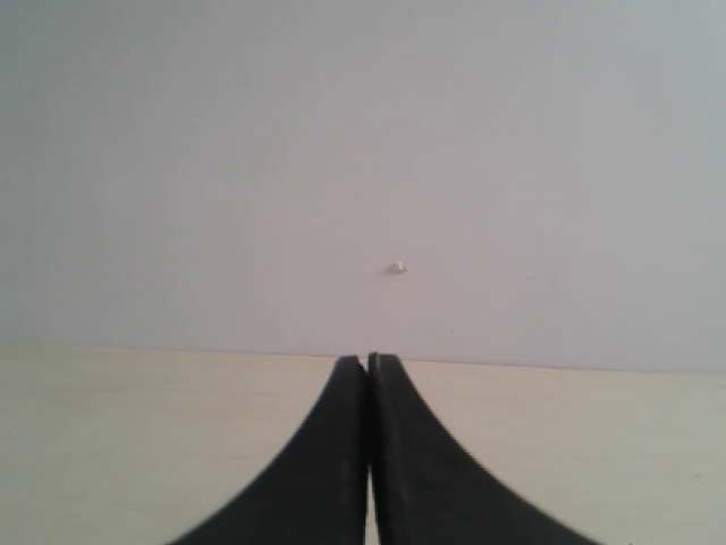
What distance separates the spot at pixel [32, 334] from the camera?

26.1 inches

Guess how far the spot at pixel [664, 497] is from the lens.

20.3 inches

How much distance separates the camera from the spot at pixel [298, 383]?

25.4 inches

